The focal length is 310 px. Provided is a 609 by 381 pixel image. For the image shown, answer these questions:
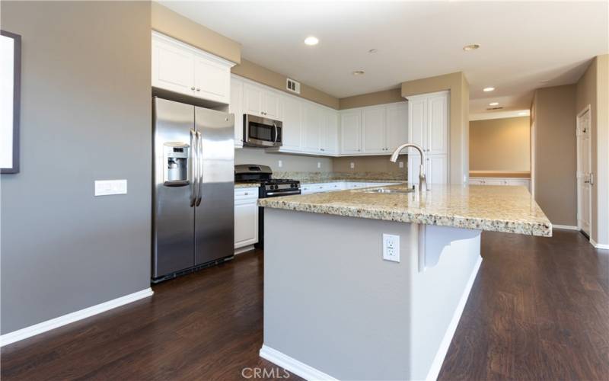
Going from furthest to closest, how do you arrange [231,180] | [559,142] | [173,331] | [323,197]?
[559,142] > [231,180] > [173,331] > [323,197]

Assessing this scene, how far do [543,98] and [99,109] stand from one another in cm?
670

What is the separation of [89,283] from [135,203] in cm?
64

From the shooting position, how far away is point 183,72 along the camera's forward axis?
302cm

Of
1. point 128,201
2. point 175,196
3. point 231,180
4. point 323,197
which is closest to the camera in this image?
point 323,197

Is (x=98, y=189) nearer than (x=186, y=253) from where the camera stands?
Yes

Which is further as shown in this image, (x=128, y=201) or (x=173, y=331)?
(x=128, y=201)

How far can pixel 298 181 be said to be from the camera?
4.50 m

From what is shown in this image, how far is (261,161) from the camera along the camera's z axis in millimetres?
4891

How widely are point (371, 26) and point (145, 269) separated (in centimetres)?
311

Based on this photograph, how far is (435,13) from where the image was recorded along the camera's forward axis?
9.56 feet

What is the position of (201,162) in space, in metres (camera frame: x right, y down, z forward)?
(-1.00, -0.27, 3.02)

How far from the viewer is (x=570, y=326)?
204 centimetres

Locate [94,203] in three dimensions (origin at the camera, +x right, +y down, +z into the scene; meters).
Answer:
(-1.51, 0.10, 2.22)

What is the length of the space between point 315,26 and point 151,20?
1530 mm

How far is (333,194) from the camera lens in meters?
1.90

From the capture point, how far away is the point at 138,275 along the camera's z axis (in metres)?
2.50

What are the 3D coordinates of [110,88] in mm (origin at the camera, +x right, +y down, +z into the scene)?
(-1429, -752, 2283)

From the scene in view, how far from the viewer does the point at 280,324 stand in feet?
5.36

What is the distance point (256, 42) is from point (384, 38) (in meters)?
1.44

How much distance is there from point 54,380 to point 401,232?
1801 millimetres

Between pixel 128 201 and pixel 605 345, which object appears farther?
pixel 128 201

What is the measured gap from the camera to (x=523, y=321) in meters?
2.11
